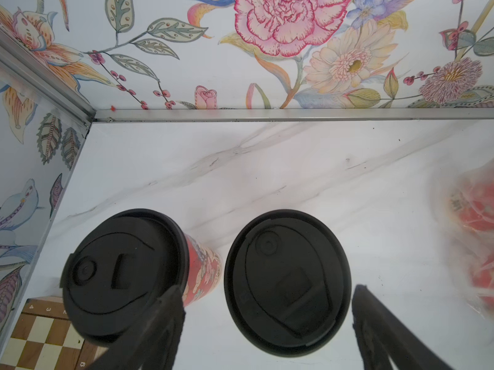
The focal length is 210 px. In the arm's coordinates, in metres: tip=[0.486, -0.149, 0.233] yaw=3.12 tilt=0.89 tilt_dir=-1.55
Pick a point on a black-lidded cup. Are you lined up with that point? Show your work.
Black-lidded cup: pixel (287, 282)
Spot straight below the gripper: (271, 292)
Offset right in the picture ~ 0.010 m
Offset up in the picture ~ 0.005 m
Picture right, in the arm's axes = (cos(yaw), sin(yaw)) = (cos(3.12), sin(3.12)) = (-1.000, 0.022)
Picture up, in the arm's axes = (-sin(yaw), cos(yaw)) = (-0.022, -1.000)
Move = offset right * picture right + offset up * picture up = 0.010 * (-1.000, 0.022) + 0.005 * (-0.022, -1.000) = (-0.010, -0.005) m
Target = tip + move = (0.486, -0.149) + (-0.010, -0.005) = (0.476, -0.154) m
Distance to move = sqrt((-0.010)**2 + (-0.005)**2) = 0.011 m
Lined up (within 0.02 m)? 0.011 < 0.02, so yes
